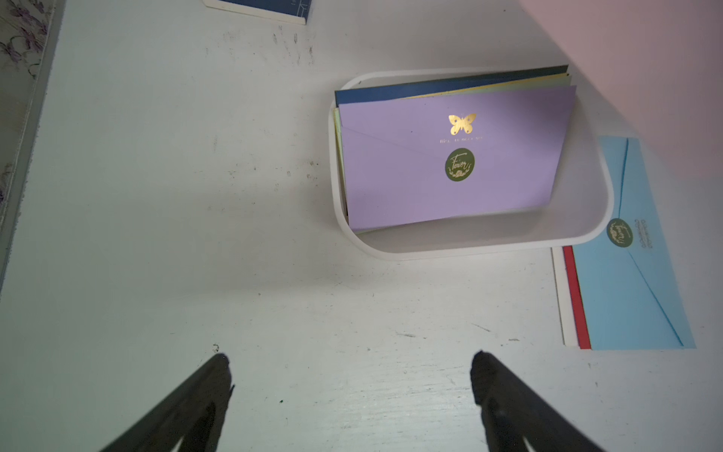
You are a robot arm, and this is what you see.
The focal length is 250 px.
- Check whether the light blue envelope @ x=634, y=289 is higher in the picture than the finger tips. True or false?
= true
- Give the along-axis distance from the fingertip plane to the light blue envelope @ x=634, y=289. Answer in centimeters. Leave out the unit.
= 14.7
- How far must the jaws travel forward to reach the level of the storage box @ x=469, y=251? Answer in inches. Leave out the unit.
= 5.2
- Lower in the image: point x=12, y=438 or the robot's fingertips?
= point x=12, y=438
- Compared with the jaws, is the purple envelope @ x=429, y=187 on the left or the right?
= right
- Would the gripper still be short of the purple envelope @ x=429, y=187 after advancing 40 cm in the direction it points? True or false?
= false
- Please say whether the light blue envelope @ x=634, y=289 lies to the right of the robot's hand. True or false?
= true
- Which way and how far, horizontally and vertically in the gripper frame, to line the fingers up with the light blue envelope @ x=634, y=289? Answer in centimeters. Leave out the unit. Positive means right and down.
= +29.3, +9.1
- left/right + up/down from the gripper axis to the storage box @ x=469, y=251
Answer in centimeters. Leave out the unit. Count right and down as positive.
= +10.1, +3.7
